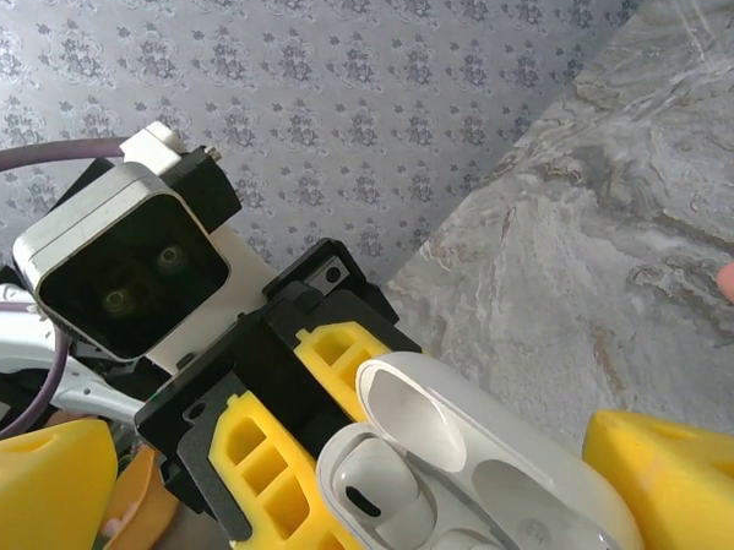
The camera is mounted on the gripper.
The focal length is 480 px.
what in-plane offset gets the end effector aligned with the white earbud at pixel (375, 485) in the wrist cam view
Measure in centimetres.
right 0.5 cm / down 1.1 cm
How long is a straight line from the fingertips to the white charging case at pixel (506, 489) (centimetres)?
3.0 cm
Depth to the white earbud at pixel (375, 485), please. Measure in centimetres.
9.6 cm
